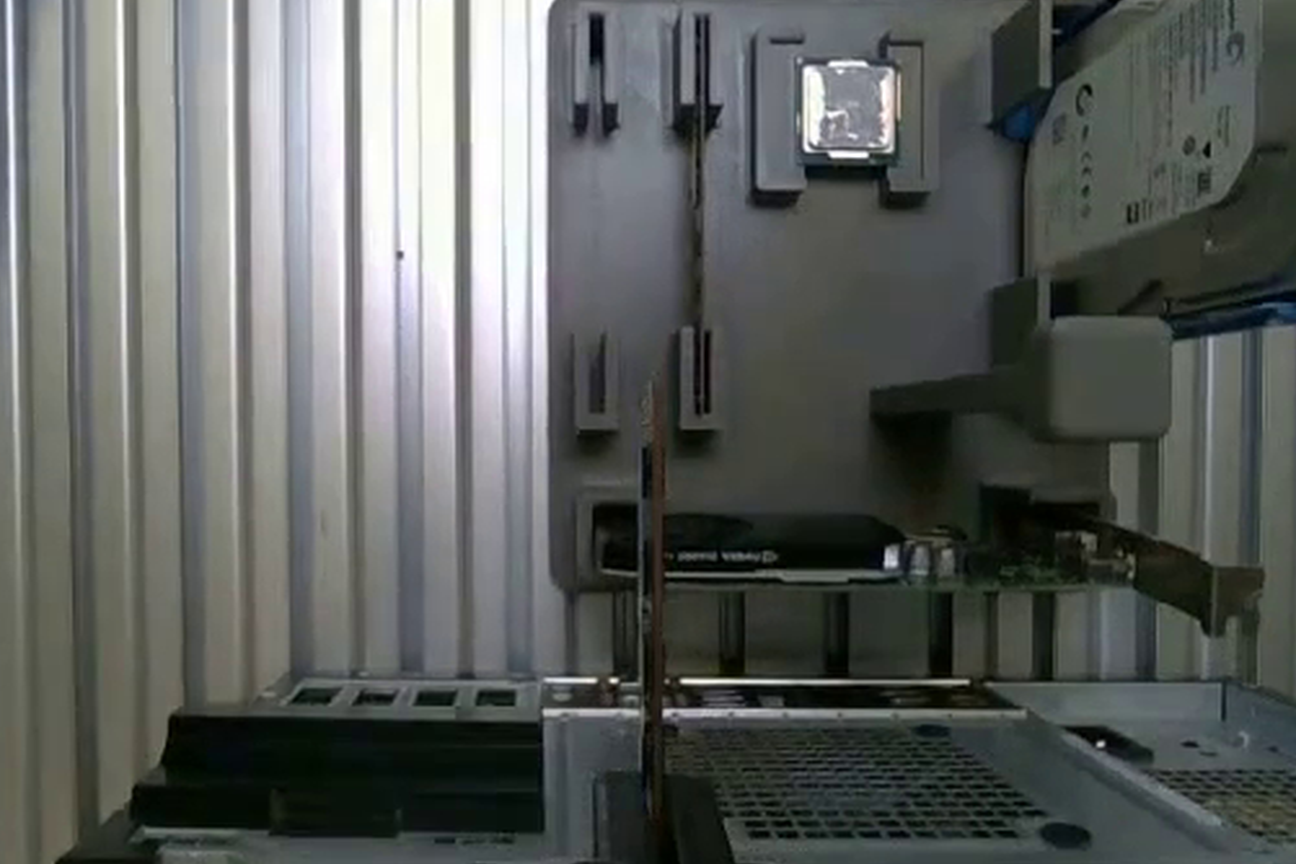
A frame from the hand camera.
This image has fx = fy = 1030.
**Question:** What's the small square silver processor chip's width? Roughly is fine.
**Answer:** 3cm

